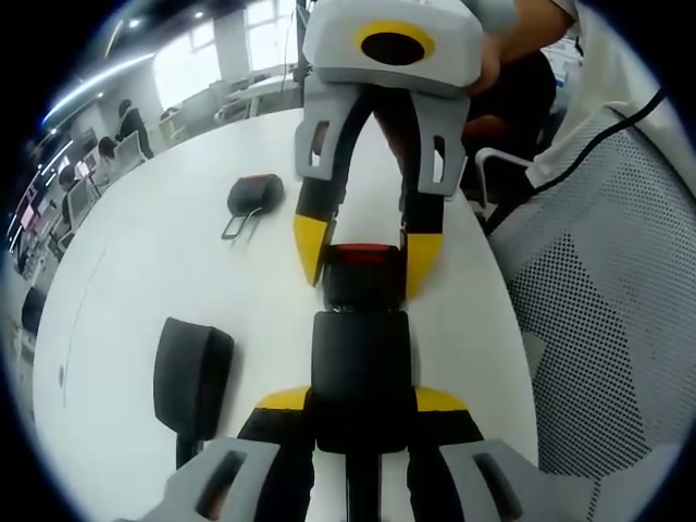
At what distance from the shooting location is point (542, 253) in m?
0.147

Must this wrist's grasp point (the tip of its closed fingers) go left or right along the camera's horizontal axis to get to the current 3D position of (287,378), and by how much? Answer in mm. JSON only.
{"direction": "left", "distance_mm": 47}

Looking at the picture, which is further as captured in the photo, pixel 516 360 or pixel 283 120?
pixel 283 120

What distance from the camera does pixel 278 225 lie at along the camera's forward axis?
0.200m

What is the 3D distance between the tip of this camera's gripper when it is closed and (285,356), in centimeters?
5.4

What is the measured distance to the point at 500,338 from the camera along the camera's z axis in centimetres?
13.6

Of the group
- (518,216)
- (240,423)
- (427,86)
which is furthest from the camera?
(518,216)

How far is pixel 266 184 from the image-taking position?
20.0cm

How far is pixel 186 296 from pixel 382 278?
0.164m

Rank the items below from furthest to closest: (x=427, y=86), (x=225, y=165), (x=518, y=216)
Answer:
(x=225, y=165)
(x=518, y=216)
(x=427, y=86)

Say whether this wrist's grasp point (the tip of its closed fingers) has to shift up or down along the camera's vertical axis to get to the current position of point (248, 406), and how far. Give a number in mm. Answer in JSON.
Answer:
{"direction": "down", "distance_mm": 21}

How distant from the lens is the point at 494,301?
152 mm

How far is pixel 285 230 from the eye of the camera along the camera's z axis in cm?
19.6

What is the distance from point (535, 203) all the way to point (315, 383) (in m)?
0.209

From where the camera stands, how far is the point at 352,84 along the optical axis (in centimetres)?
9.3

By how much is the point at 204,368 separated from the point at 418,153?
0.566 feet

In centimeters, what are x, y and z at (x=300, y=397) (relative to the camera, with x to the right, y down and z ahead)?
(-2.6, 5.4, 9.1)

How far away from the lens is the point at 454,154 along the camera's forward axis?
4.20 inches

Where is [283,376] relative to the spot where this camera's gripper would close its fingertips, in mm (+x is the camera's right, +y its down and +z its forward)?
(-50, 2, 11)

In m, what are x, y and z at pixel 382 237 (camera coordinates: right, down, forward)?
(0.019, -0.033, 0.188)

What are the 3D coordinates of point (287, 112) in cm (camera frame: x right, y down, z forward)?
(-18.3, -42.5, 46.2)

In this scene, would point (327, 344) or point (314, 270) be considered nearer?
point (327, 344)

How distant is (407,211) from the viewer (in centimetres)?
12.5

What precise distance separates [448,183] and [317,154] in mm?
79

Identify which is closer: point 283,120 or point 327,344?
point 327,344

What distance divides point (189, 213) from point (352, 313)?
25.5 centimetres

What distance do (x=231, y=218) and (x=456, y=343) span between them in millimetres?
236
